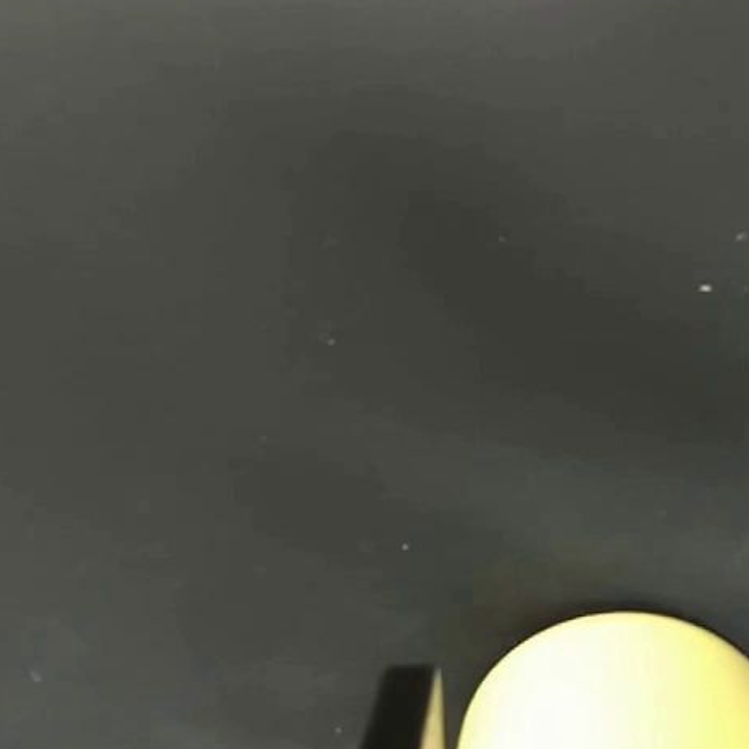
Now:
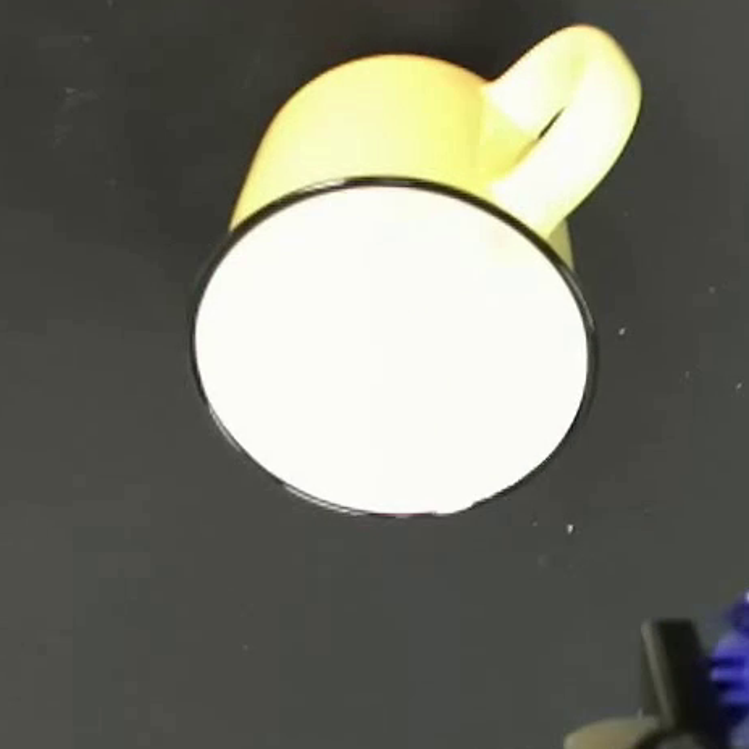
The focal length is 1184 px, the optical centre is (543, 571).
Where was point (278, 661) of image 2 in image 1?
out of view
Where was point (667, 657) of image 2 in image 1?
on the gripper
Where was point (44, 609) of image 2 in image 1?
out of view
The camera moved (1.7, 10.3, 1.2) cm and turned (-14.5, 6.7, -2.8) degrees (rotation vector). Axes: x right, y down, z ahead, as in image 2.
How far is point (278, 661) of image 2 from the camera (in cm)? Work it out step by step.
Match in image 1: out of view, so can't triangulate
Estimated depth ≈ 47.5 cm
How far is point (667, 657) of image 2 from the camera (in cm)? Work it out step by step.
Match in image 1: it moves with the camera, so can't triangulate
Estimated depth ≈ 15.6 cm
